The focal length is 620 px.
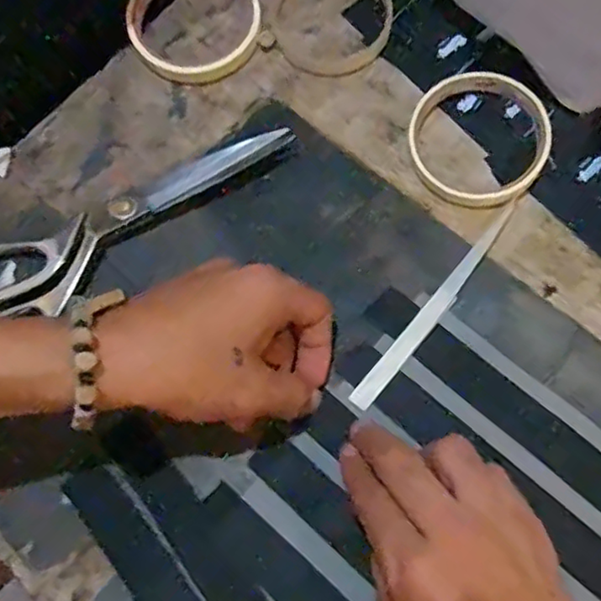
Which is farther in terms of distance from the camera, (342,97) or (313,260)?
(342,97)

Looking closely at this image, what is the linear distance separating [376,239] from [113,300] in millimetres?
168

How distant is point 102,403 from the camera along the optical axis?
0.25 m

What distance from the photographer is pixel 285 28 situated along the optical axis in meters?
0.43

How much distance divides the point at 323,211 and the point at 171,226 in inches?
3.69

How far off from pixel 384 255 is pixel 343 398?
3.54 inches

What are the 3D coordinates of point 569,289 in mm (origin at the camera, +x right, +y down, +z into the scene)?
(158, -6, 358)

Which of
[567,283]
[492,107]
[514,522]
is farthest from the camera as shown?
[492,107]

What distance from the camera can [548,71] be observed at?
1.262 ft

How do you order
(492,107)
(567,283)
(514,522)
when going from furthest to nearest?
(492,107)
(567,283)
(514,522)

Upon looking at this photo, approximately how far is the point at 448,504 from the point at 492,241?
6.62 inches

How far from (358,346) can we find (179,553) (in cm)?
14.5

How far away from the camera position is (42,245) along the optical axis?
0.38m

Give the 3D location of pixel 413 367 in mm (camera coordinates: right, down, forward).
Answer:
(65, 39, 356)

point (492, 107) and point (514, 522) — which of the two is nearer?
point (514, 522)

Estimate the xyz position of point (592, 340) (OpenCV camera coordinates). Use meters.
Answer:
(0.166, 0.023, 0.348)

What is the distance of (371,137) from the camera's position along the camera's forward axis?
15.91 inches

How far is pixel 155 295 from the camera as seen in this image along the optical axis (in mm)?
289

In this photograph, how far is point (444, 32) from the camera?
0.41 meters

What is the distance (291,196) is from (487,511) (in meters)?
0.22

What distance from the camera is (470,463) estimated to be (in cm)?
28.9

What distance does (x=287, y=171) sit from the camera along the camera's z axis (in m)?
0.39

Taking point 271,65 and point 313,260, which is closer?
point 313,260
